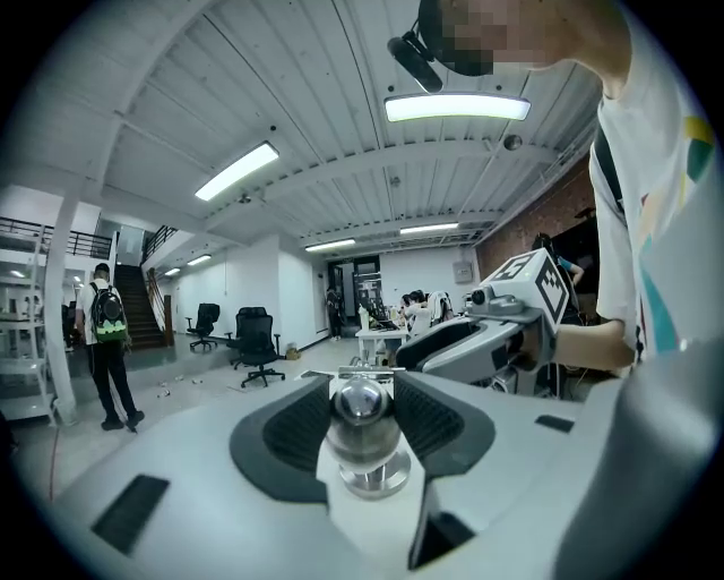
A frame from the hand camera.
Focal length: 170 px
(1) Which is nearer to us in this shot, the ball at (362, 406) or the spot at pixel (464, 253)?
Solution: the ball at (362, 406)
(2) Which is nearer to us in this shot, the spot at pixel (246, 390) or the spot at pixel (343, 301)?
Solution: the spot at pixel (246, 390)
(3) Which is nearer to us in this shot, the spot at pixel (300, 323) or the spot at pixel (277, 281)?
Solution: the spot at pixel (277, 281)
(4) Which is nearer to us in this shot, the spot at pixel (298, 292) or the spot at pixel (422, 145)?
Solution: the spot at pixel (422, 145)
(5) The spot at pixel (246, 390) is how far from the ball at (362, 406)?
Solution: approximately 9.1 ft
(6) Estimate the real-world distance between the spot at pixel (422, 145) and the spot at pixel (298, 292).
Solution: approximately 12.1 ft
